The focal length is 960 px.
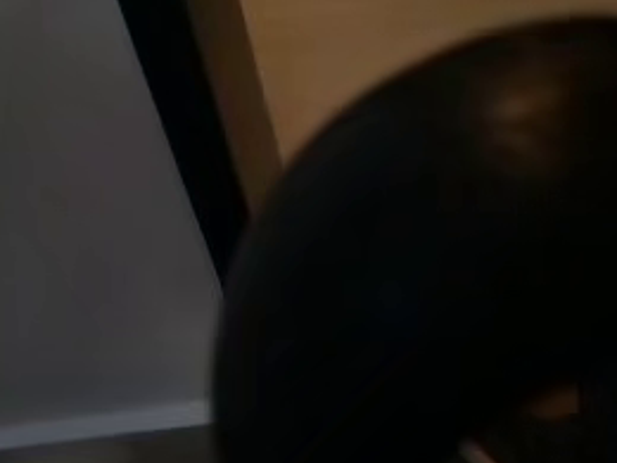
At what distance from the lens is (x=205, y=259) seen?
59.9 centimetres

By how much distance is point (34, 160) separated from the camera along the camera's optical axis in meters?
0.539

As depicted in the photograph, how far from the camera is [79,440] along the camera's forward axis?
71.4cm

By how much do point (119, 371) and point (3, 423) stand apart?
0.102 m

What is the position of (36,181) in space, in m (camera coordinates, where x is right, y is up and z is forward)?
(-0.149, 0.028, 0.549)

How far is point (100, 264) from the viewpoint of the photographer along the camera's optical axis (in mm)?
601

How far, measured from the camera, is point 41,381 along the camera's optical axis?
68.3 cm

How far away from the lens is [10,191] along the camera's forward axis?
1.822 ft

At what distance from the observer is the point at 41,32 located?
18.74 inches

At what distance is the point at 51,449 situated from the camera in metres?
0.722

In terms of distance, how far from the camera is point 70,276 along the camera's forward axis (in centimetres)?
60.8

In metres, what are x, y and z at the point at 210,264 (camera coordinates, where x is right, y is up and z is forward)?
(-0.059, -0.020, 0.602)

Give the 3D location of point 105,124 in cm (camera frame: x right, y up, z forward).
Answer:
(-10.7, 5.7, 52.1)
